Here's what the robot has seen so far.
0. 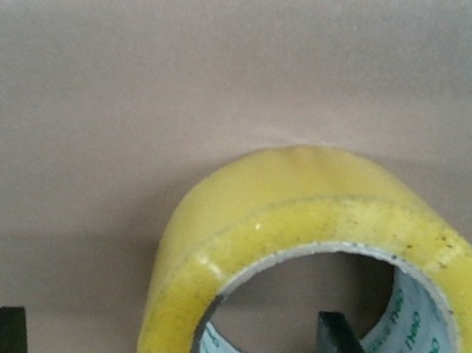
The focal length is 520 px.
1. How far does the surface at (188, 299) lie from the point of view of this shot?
5.6 in
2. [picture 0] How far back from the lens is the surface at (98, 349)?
8.1 in
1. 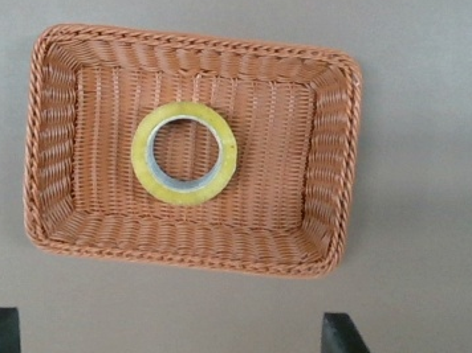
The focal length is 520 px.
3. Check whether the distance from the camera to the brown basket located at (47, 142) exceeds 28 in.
nope
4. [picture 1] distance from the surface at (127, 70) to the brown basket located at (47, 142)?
4.8 in
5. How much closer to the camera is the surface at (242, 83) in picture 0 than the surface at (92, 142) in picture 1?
16.4 in
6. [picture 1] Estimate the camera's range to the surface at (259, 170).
23.8 in
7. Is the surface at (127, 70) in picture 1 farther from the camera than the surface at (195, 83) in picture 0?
yep
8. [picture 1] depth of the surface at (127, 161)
23.4 in
